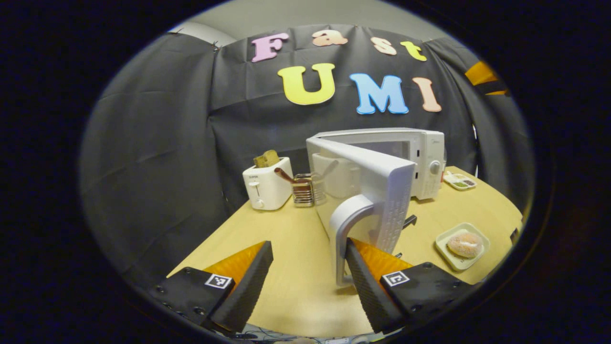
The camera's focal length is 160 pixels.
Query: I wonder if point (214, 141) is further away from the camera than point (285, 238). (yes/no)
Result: yes
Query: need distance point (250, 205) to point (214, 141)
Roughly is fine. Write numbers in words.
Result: twenty-one inches
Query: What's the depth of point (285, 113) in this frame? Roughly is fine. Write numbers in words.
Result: thirty-two inches
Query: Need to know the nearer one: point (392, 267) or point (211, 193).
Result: point (392, 267)
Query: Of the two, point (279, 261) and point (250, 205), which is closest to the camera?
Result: point (279, 261)
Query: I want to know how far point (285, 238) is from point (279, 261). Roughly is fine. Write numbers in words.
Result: four inches
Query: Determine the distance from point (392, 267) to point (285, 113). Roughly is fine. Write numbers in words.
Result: thirty-five inches
